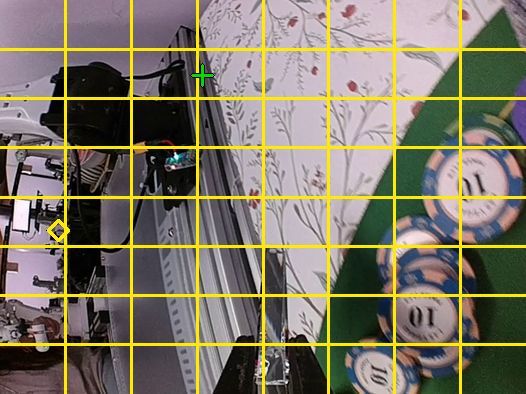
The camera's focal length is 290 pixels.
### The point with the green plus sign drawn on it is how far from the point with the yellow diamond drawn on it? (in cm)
307.6

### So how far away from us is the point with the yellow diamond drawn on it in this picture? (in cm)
255.0

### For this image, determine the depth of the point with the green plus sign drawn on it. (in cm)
32.6

